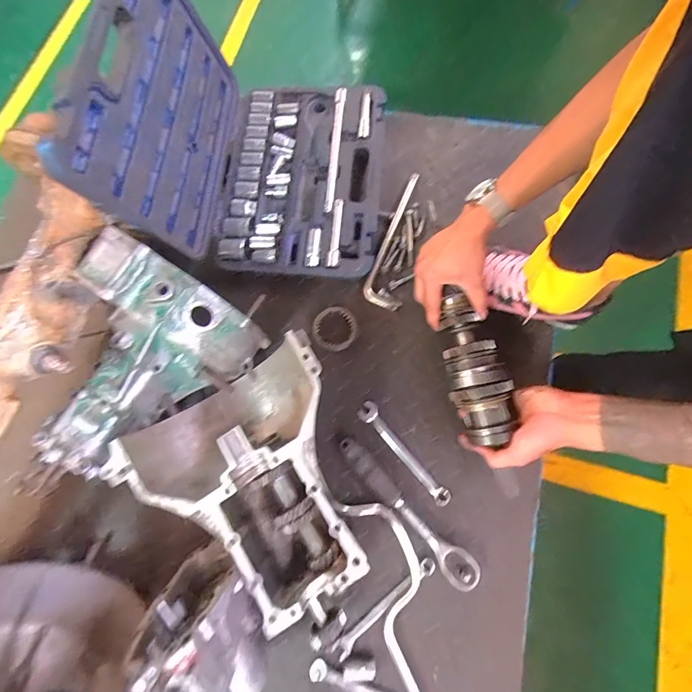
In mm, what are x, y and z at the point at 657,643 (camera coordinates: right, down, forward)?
(859, 815, 1144)

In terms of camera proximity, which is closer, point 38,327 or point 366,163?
point 38,327

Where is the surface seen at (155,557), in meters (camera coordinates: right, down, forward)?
(-0.291, 0.318, 0.583)

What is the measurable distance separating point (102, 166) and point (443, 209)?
0.53m

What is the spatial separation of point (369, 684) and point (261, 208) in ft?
2.32

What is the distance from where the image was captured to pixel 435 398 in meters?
0.59

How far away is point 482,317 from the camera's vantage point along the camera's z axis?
1.768ft

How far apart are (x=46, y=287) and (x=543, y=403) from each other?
69.1 centimetres

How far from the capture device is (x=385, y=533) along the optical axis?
560 millimetres

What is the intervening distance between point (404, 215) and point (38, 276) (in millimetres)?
568

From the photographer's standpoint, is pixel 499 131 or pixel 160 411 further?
pixel 499 131

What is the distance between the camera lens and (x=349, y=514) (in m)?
0.56

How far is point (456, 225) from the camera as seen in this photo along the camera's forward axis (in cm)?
50.9

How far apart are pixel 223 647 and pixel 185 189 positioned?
616 mm

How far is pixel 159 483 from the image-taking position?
496 mm

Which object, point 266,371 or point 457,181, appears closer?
point 266,371

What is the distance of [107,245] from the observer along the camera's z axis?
19.04 inches

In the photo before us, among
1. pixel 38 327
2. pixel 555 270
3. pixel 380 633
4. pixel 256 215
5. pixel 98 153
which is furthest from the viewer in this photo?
pixel 256 215

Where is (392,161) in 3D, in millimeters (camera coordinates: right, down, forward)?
(83, -333, 647)

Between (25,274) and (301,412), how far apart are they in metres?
0.43

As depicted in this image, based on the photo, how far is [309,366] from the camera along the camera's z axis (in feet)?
1.60

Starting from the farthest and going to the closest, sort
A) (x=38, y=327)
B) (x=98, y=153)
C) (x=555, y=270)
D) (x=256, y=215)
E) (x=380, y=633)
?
(x=256, y=215) → (x=380, y=633) → (x=38, y=327) → (x=98, y=153) → (x=555, y=270)

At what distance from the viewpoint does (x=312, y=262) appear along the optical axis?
0.60 metres
